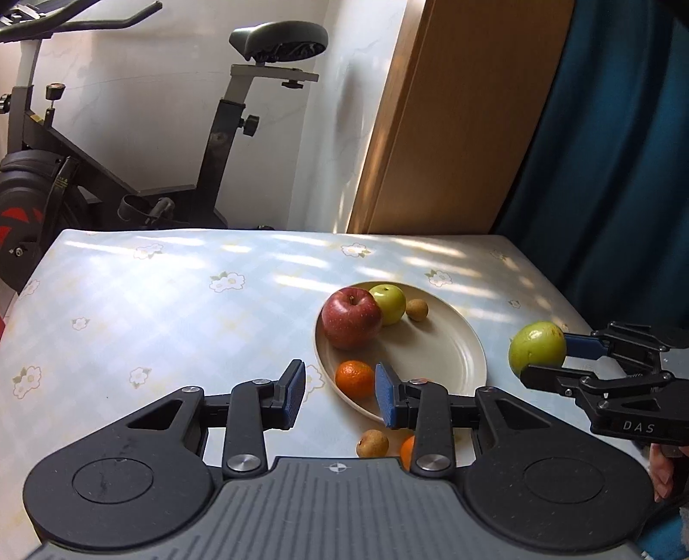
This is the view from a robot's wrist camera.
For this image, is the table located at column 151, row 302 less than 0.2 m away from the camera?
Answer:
No
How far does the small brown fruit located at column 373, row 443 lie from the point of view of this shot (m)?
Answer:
0.244 m
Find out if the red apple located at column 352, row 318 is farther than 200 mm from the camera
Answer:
Yes
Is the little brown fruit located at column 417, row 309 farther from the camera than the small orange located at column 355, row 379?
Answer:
Yes
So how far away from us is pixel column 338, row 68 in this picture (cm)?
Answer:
64.1 cm
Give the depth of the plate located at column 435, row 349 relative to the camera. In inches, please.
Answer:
14.2 in
